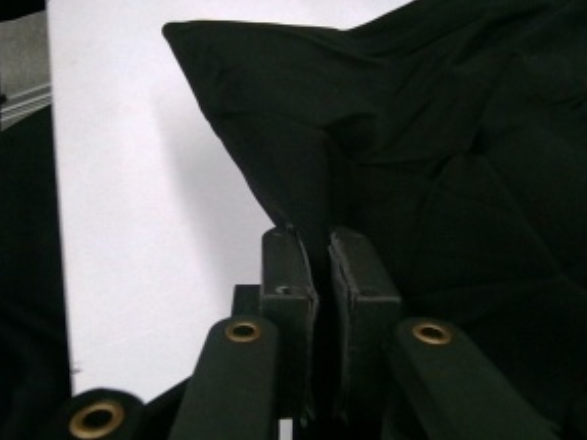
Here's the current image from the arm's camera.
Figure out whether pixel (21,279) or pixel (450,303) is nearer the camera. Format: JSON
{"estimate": "pixel (450,303)"}
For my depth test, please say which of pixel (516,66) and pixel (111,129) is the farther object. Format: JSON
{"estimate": "pixel (111,129)"}
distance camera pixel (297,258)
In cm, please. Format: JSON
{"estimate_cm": 8.6}
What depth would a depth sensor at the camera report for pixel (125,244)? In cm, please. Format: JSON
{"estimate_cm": 15.4}
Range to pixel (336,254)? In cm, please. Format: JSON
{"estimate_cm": 8.7}
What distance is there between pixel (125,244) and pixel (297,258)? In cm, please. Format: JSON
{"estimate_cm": 9.1}
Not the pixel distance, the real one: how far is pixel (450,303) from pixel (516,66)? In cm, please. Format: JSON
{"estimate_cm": 9.0}
